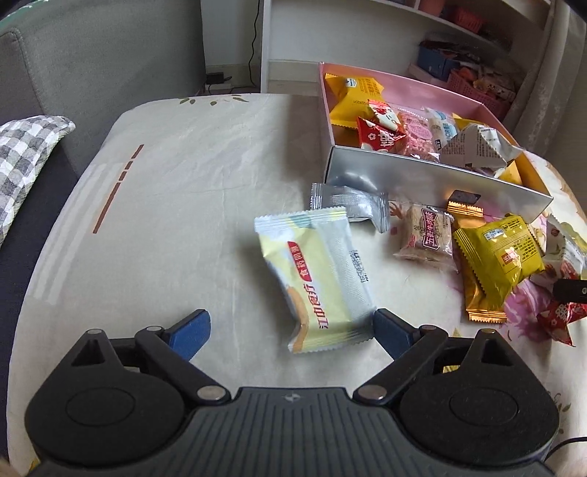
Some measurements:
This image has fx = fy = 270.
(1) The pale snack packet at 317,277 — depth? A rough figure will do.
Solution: approx. 15 centimetres
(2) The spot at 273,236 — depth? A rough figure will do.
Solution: approx. 16 centimetres
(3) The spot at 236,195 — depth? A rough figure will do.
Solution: approx. 20 centimetres
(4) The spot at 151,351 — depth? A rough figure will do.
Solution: approx. 8 centimetres
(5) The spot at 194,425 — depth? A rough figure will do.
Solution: approx. 5 centimetres
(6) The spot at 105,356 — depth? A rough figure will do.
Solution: approx. 7 centimetres
